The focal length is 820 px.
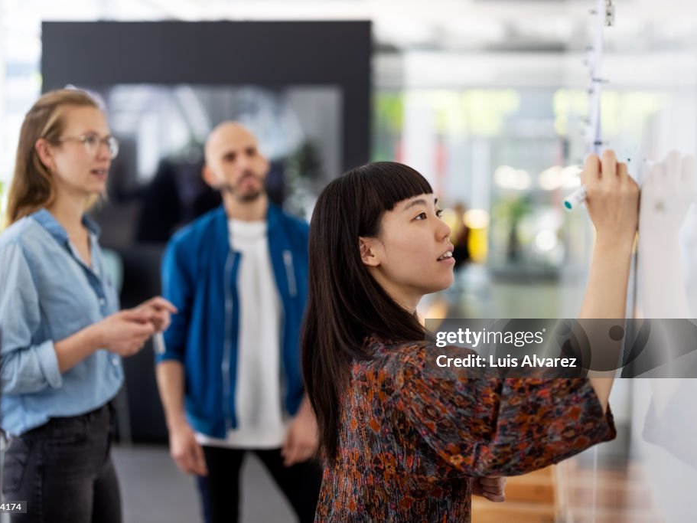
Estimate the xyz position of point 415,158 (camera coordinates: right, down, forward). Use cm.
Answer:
(118, -182, 1463)

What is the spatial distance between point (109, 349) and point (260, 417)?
0.87 meters

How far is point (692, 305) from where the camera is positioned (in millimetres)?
1322

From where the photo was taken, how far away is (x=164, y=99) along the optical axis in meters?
5.22

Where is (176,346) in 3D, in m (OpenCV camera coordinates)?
(-0.58, 0.29, 2.77)

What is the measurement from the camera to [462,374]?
116cm

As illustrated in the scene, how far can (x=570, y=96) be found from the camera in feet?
14.6

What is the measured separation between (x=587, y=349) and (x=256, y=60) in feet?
14.2

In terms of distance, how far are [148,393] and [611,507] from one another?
3941mm

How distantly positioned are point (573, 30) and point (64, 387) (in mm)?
3643

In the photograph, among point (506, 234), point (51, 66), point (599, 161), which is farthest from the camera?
point (506, 234)

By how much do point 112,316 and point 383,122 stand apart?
12.5 m

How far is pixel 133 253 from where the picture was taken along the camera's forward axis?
215 inches

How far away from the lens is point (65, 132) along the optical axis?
6.89 feet

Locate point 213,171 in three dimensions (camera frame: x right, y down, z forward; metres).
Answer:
(-0.50, -0.33, 3.03)

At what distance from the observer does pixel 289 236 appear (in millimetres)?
2834

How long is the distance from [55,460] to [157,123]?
360cm

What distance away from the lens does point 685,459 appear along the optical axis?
1.41 m

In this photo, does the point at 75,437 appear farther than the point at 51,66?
No

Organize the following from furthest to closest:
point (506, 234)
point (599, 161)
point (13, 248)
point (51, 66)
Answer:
point (506, 234) > point (51, 66) > point (13, 248) > point (599, 161)

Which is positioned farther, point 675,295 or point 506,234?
point 506,234

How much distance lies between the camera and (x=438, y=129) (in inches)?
561

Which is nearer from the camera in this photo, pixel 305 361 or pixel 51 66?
pixel 305 361
